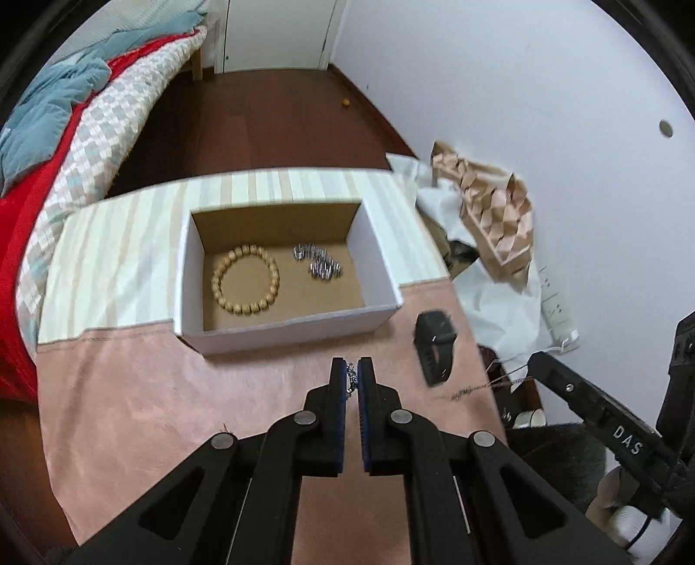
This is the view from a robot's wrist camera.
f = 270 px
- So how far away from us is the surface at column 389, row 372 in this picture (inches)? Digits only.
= 10.1
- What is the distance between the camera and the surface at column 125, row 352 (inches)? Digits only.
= 7.5
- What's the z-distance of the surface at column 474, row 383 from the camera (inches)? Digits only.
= 10.8
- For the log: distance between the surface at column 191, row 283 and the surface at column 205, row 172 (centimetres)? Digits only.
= 90.9
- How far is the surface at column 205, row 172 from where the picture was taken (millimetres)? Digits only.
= 848
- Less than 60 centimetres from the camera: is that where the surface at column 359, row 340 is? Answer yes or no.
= Yes.
